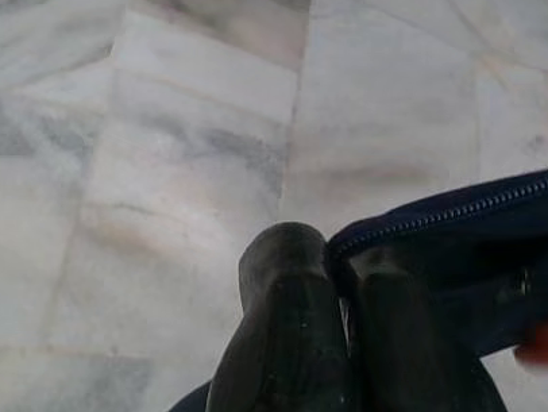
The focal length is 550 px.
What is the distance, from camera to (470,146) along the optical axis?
0.917m

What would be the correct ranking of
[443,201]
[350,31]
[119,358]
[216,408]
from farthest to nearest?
[350,31], [119,358], [443,201], [216,408]

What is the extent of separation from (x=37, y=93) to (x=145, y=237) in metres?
0.279

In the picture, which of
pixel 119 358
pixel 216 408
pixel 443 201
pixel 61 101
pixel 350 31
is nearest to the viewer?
pixel 216 408

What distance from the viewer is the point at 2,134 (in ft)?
2.545

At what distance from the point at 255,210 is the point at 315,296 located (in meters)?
0.730

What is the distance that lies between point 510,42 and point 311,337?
1.128 metres

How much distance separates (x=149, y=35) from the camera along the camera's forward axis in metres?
0.891

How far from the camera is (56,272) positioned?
0.706 m

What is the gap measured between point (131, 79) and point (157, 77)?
39 millimetres

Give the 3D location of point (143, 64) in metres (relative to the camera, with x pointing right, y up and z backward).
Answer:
(-0.204, 0.223, -0.868)

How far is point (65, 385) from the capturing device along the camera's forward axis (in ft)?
2.147

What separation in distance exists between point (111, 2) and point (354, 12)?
1.395 ft

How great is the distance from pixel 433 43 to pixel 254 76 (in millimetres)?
353

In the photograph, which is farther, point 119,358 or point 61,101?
point 61,101

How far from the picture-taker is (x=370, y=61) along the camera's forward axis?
3.127ft

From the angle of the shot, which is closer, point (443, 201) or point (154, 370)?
point (443, 201)

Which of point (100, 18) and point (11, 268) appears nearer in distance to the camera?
point (11, 268)

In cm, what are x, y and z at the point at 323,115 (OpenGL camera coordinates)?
(8.0, 14.6, -88.6)

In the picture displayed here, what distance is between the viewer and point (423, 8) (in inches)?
40.81

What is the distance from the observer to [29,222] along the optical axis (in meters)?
0.727

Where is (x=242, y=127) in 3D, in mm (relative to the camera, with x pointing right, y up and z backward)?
(-48, 121, -852)

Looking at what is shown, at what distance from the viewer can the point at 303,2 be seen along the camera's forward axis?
0.984 m
